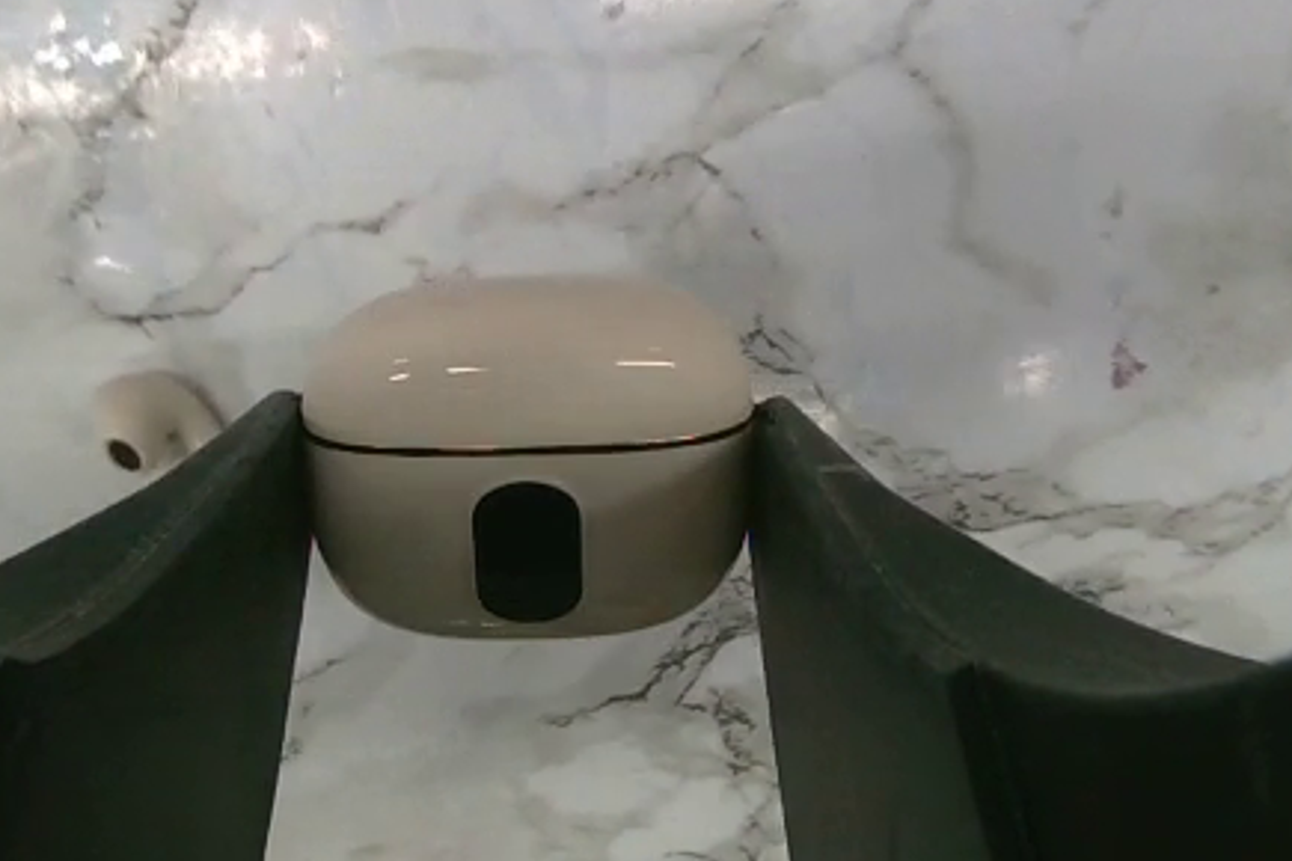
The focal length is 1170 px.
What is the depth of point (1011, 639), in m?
0.07
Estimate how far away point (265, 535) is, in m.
0.12
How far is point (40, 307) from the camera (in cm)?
19.9
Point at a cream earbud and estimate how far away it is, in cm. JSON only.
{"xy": [155, 417], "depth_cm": 19.4}
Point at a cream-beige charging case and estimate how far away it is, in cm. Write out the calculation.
Position in the image: (527, 437)
Opposite edges: (312, 466), (742, 449)
Span in the image = √((742 − 312)² + (466 − 449)²) = 430 px
Actual span ≈ 4.9 cm
Distance = focal length × actual span / span in the image = 1170 × 4.9 / 430 = 13.3 cm
